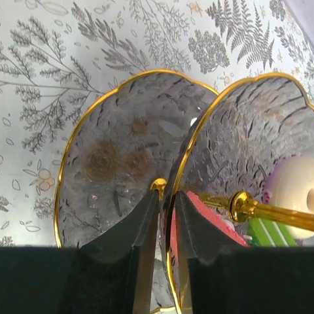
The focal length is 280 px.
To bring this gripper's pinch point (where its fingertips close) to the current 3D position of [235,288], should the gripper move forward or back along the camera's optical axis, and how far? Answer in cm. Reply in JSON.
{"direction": "back", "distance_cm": 11.6}

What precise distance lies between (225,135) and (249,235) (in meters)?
0.08

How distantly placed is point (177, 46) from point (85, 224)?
0.22 meters

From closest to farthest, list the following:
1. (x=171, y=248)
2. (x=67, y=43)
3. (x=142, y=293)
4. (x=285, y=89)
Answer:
1. (x=142, y=293)
2. (x=171, y=248)
3. (x=285, y=89)
4. (x=67, y=43)

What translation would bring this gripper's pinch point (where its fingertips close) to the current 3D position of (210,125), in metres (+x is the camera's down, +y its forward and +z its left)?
(-0.040, 0.022, -0.027)

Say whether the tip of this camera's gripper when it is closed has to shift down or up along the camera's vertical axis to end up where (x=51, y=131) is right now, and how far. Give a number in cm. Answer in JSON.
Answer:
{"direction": "up", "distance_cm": 4.2}

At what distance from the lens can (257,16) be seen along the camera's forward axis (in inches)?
16.20

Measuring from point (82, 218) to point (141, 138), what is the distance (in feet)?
0.32

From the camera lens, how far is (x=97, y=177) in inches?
10.51

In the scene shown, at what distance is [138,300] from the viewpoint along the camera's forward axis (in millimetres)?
66

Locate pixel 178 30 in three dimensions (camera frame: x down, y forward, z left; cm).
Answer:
(-14.4, 32.0, -2.5)

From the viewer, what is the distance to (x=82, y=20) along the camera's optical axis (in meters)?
0.25

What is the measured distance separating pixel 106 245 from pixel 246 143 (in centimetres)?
15.6

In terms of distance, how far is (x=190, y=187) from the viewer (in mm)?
174

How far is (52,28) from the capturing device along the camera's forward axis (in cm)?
23.8

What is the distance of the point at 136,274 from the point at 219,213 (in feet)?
0.47

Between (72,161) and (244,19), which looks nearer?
(72,161)

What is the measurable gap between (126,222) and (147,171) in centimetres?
20.4

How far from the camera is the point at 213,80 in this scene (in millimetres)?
357

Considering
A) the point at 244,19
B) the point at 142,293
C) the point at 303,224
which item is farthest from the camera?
the point at 244,19

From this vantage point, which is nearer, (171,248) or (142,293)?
(142,293)

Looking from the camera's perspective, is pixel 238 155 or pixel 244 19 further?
pixel 244 19

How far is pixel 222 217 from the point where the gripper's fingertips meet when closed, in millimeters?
69

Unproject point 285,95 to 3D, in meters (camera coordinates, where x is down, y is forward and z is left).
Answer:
(-0.045, 0.202, -0.095)

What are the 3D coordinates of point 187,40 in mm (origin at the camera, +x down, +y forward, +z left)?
(-136, 328, -36)

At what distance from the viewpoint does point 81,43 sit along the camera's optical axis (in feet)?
0.83

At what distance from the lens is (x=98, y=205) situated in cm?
26.9
